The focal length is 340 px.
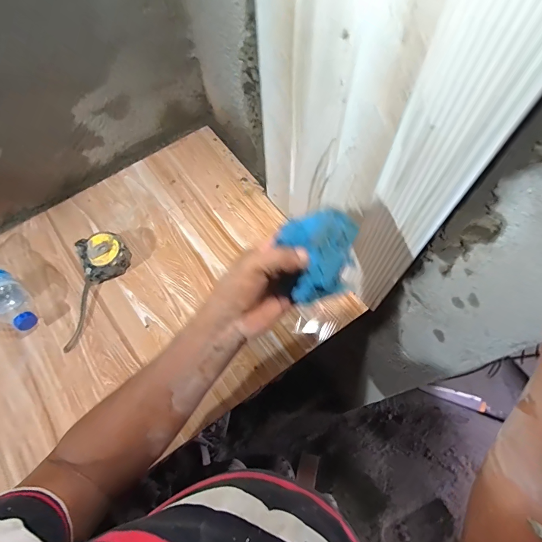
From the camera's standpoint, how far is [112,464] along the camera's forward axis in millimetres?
336

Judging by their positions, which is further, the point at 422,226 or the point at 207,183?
the point at 207,183

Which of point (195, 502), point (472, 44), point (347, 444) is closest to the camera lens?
point (472, 44)

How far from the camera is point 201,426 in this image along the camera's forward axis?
0.509 m

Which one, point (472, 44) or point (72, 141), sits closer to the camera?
point (472, 44)

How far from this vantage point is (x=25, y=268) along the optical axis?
661mm

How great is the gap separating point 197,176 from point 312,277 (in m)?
0.486

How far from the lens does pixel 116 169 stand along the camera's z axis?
75.9cm

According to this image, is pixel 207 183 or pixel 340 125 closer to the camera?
pixel 340 125

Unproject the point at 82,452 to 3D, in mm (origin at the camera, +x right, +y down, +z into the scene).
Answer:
(-193, 186, 331)

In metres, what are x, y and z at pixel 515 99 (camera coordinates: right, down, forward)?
(0.155, -0.108, 0.228)

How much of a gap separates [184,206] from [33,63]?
31.3 centimetres

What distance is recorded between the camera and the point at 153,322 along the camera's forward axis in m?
0.591

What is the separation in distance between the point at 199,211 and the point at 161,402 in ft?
1.432

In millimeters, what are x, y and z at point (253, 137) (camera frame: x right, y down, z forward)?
(-34, -245, 650)

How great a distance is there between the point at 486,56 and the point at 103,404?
44.4 cm

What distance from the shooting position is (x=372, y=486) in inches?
46.19

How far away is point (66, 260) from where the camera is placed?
650 millimetres

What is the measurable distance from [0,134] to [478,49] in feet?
2.270

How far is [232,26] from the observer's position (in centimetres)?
51.1

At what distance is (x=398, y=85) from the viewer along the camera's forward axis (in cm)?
29.7

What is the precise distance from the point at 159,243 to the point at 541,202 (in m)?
0.579

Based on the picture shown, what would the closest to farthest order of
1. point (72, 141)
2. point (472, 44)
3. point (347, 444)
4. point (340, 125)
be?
point (472, 44)
point (340, 125)
point (72, 141)
point (347, 444)
